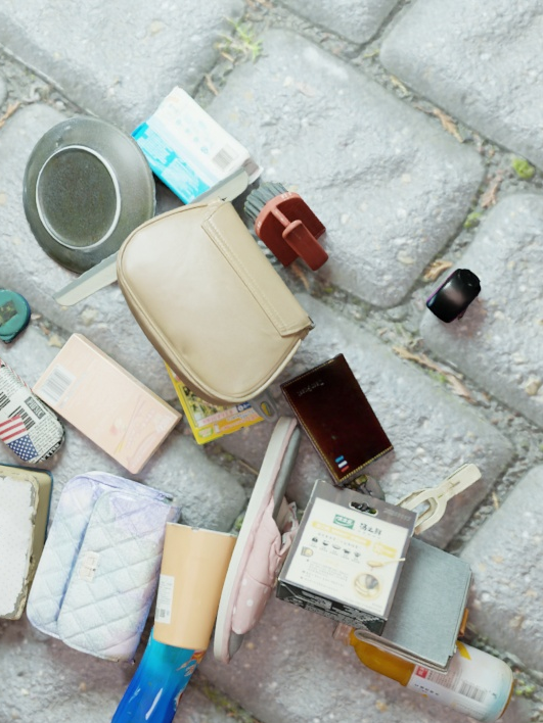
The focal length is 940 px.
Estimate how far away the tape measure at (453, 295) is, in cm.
99.4
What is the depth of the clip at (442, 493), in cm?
99.6
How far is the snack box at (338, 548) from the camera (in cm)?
96.2
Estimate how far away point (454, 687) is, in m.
0.965
